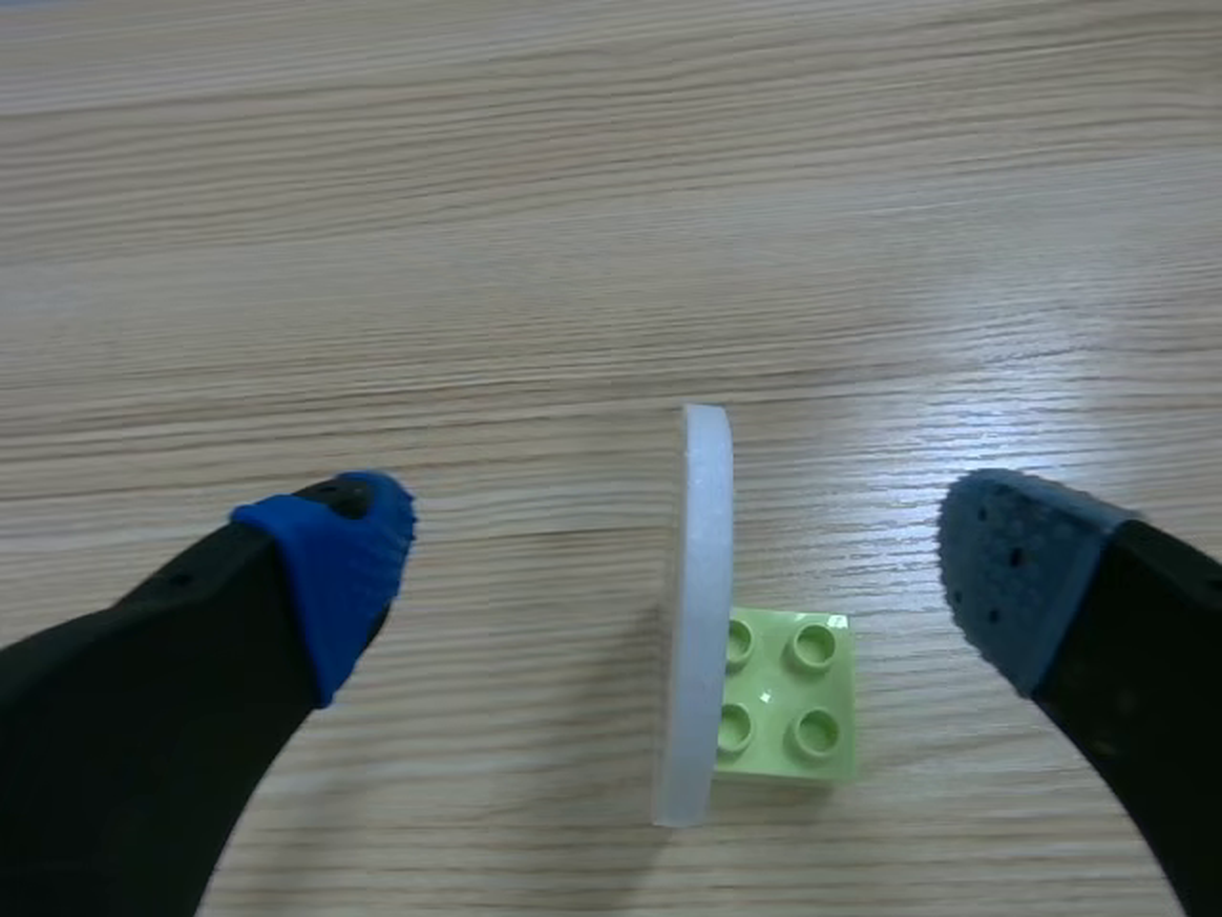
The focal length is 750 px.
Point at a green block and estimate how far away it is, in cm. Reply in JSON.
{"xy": [787, 702], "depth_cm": 15.3}
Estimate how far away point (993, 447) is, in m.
0.18
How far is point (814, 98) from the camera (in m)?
0.23
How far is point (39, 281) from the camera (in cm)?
23.5
